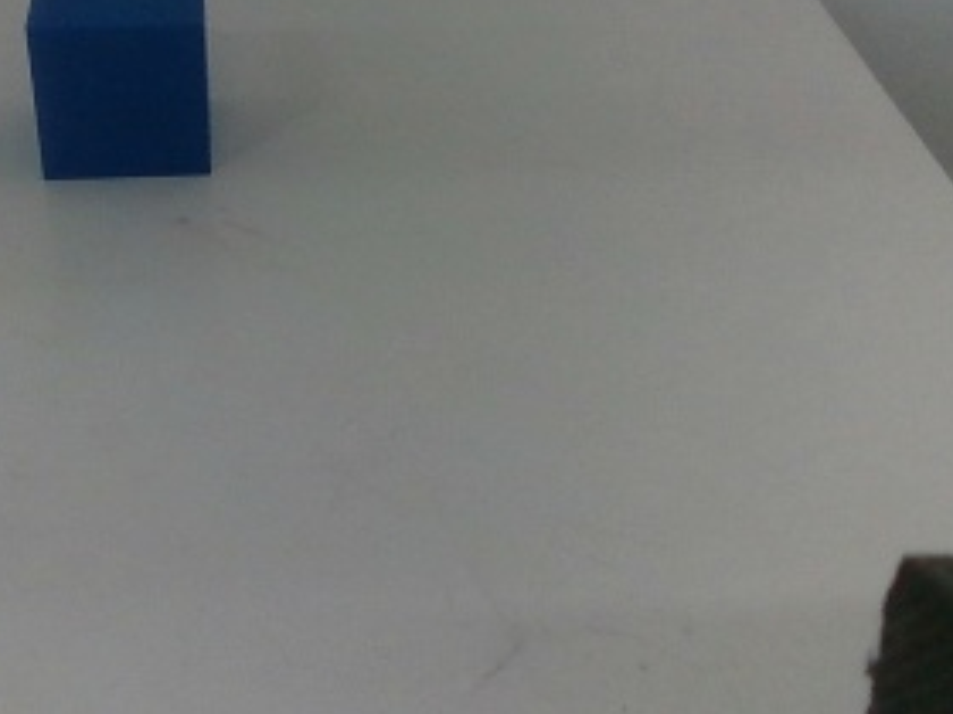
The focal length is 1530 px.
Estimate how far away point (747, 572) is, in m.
0.33
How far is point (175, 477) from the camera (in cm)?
35.7
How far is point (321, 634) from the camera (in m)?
0.32
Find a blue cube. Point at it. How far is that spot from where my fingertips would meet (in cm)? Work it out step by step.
Where the fingertips would meet: at (406, 667), depth ≈ 11.9 cm
Blue cube: at (117, 5), depth ≈ 45.3 cm
Forward = object depth − fingertip depth = 45.3 − 11.9 = 33.4 cm
Right of the fingertips ≈ -6.4 cm
Down from the fingertips ≈ -10.5 cm
Total distance = √(forward² + right² + down²) = √(33.4² + (-6.4)² + (-10.5)²) = 35.6 cm
